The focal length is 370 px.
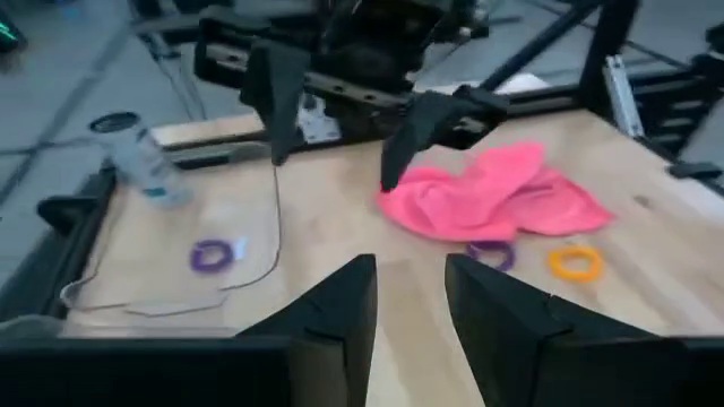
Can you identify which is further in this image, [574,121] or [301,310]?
[574,121]

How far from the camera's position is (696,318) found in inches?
13.02

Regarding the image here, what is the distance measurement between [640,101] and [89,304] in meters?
0.849

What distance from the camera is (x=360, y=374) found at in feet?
0.233

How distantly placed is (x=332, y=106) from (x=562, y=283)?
0.968ft

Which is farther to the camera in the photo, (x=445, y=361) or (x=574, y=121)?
(x=574, y=121)

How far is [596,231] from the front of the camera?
0.418 metres

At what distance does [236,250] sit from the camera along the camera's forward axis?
1.479 feet

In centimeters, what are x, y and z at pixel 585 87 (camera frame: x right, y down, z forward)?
(35.9, -19.6, 59.1)

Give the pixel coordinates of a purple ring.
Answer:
[212, 257]

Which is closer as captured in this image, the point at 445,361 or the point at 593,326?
the point at 593,326

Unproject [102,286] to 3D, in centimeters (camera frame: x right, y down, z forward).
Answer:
(-31.0, 9.3, 42.8)

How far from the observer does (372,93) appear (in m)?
0.231

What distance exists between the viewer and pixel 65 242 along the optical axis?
0.483 metres

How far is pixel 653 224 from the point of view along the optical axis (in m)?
0.415

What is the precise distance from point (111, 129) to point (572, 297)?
516mm

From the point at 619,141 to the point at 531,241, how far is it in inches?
10.08

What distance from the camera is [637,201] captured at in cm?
44.2
